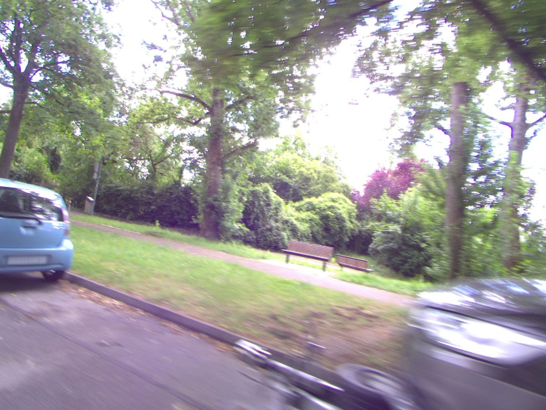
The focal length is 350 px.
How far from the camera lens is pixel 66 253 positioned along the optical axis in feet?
17.4

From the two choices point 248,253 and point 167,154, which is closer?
point 248,253

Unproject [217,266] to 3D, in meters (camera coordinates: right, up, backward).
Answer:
(-1.39, -1.43, -8.32)

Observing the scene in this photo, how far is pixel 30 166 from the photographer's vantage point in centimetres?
2603

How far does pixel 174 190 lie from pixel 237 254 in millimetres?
11869

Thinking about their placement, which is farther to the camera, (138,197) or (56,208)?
(138,197)

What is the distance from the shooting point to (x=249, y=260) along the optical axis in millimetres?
11366

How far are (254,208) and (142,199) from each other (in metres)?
7.68

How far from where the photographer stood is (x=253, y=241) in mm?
21430

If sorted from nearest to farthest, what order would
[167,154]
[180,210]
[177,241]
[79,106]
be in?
[177,241]
[79,106]
[180,210]
[167,154]

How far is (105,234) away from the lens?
11249 mm

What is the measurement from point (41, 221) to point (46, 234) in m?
0.19

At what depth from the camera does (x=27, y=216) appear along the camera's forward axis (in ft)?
15.8

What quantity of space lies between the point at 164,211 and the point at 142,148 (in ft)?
20.7

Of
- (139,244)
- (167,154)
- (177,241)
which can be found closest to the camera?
(139,244)

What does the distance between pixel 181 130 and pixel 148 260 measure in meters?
16.3

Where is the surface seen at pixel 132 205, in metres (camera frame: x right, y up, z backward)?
(-9.65, -0.03, -23.19)

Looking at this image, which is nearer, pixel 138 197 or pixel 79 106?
pixel 79 106

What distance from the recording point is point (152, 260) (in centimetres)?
725

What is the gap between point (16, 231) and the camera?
15.2 feet

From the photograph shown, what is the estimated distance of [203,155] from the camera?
21263mm

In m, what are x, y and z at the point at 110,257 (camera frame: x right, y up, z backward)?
(-3.44, -1.05, -7.06)

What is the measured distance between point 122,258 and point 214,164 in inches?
362
